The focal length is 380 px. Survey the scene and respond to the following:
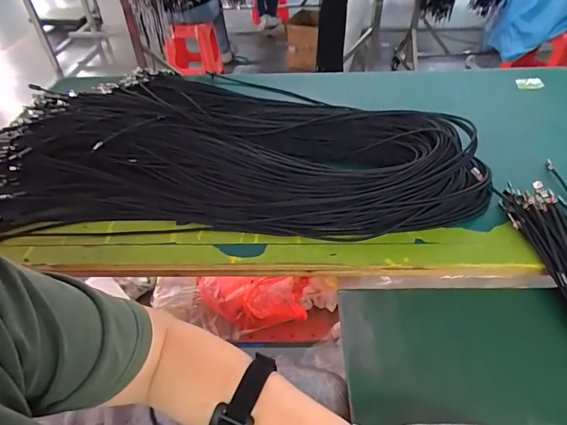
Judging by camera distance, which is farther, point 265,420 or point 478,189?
point 478,189

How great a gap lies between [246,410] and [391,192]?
0.310 metres

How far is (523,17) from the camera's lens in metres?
2.028

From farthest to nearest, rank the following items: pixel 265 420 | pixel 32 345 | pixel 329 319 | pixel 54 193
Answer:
1. pixel 329 319
2. pixel 54 193
3. pixel 265 420
4. pixel 32 345

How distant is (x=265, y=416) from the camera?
32.3 centimetres

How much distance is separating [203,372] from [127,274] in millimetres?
202

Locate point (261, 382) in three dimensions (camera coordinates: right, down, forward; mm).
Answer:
(-20, 153, 346)

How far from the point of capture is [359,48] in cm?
197.0

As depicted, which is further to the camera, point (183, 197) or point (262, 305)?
point (262, 305)

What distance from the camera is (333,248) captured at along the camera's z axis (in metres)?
0.501

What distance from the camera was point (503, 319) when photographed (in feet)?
1.418

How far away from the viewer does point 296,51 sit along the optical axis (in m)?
2.354

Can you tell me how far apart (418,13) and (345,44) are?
52.1 centimetres

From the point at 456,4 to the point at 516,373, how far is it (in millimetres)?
2517

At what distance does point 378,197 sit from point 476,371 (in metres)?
0.225

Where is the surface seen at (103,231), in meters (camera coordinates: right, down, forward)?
(-0.247, 0.026, 0.534)

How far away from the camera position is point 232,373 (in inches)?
13.87

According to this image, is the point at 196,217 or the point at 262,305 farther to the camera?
the point at 262,305

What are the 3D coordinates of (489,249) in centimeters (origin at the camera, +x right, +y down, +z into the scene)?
(27.1, 4.8, 49.9)

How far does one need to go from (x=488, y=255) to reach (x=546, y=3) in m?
2.173

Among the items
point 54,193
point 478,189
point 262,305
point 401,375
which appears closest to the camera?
point 401,375

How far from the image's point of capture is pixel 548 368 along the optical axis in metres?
0.392

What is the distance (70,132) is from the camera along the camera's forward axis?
63.1cm
